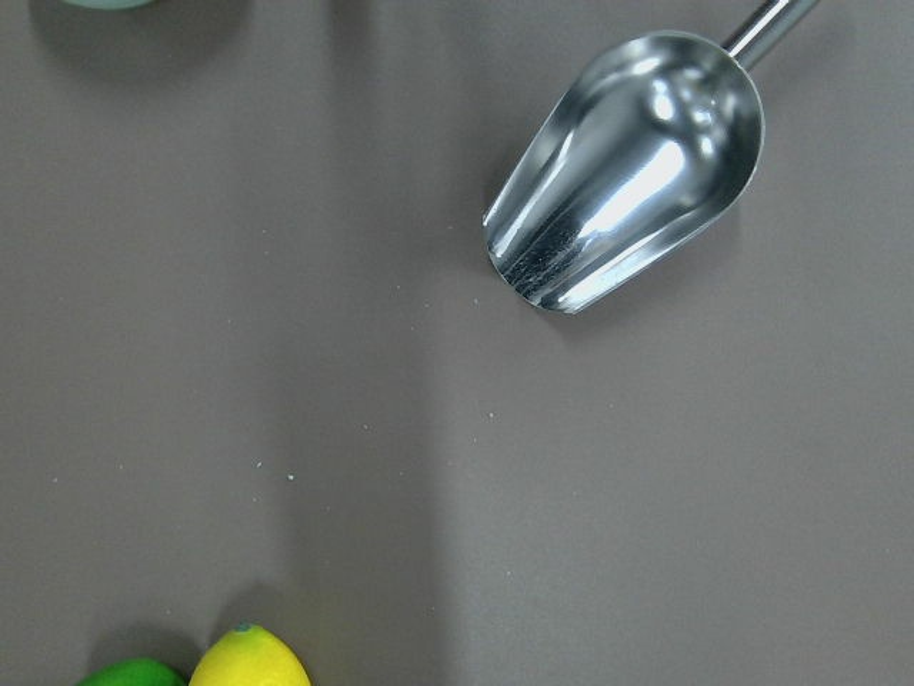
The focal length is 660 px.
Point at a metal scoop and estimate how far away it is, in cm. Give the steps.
Location: (649, 149)
Opposite edges: (580, 76), (734, 201)
Span in pixels = sqrt((734 - 580)**2 + (201 - 76)**2) = 198 px
Real span ~ 9.6 cm
Depth = focal length * real span / span in pixels = 660 * 9.6 / 198 = 32.0 cm
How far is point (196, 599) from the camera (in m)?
0.375
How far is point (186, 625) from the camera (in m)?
0.376
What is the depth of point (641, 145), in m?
0.328
